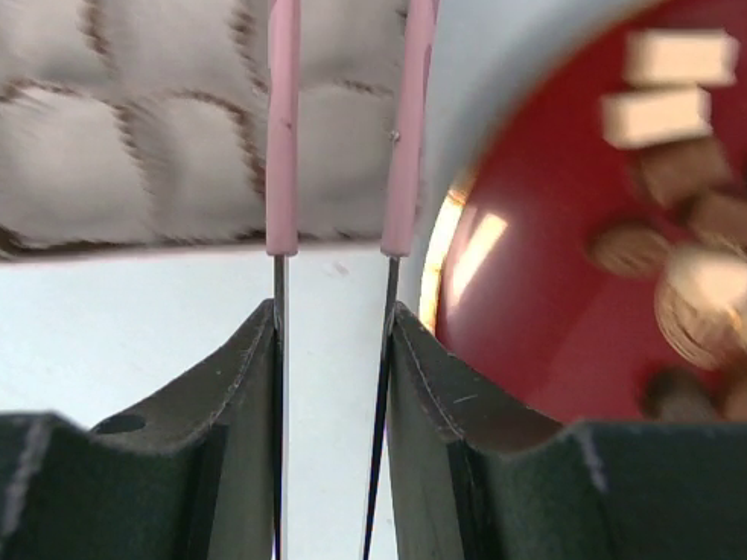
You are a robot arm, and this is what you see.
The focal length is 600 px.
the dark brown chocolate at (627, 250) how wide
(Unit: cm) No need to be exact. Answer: 3 cm.
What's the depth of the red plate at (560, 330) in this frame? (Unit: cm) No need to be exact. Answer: 29 cm.
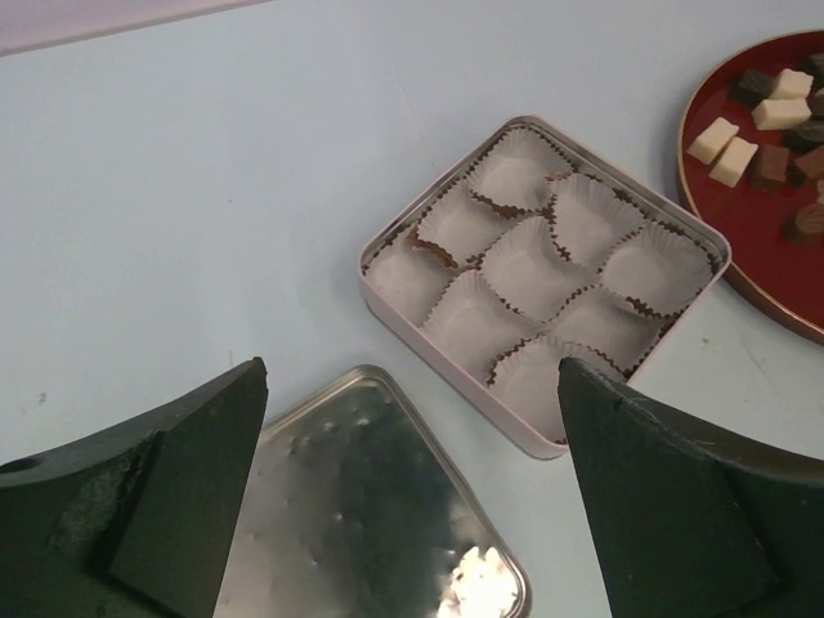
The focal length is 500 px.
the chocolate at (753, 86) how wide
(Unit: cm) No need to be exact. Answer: 3 cm.
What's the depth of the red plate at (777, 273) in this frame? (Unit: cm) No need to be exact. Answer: 36 cm.
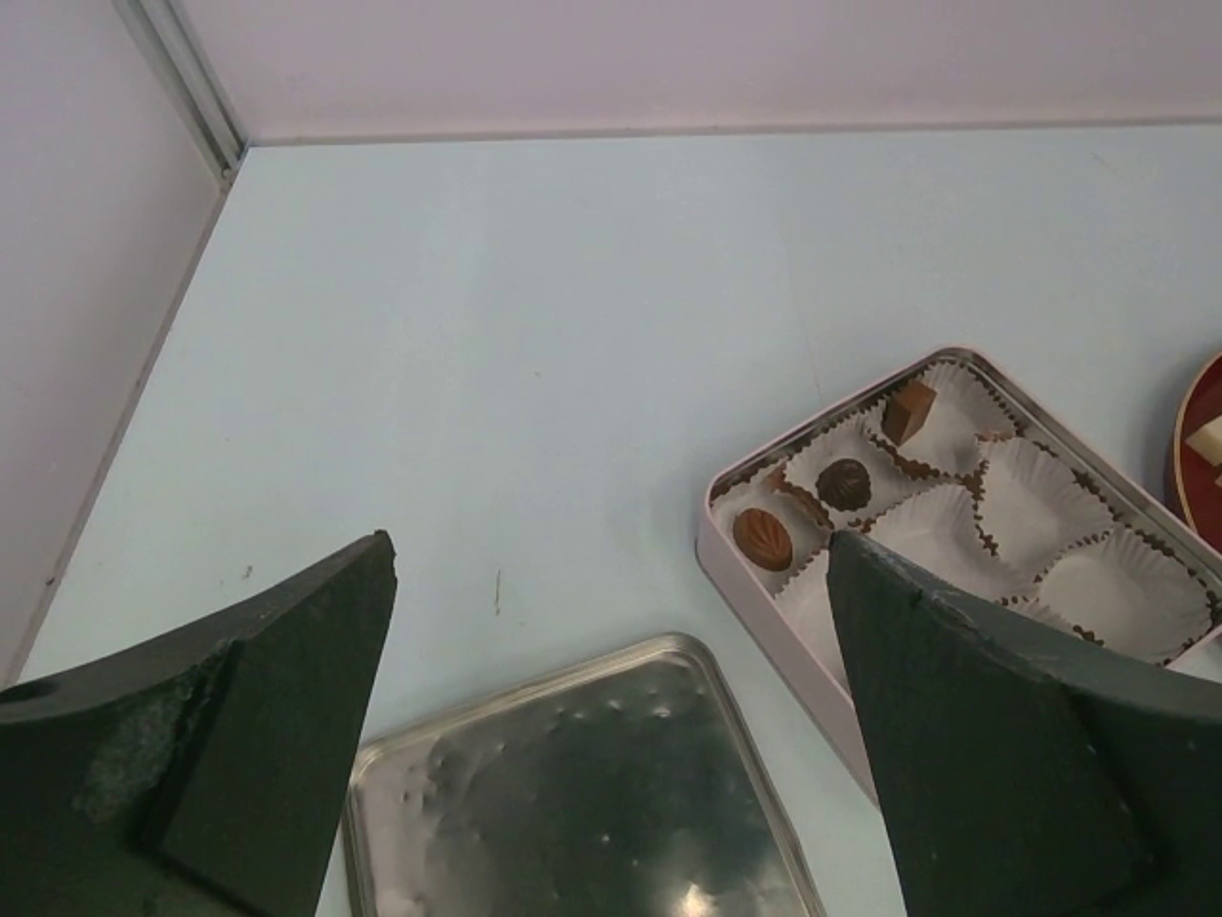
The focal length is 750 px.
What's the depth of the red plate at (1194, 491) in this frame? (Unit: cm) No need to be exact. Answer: 40 cm.
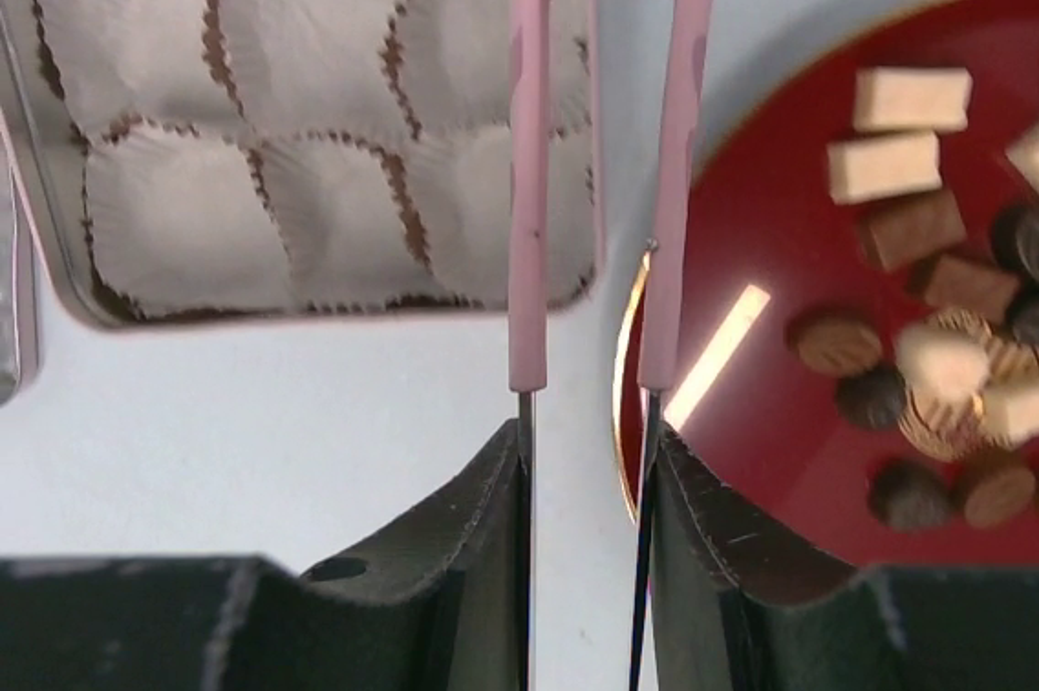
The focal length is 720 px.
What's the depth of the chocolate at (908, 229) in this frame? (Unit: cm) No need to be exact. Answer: 26 cm.
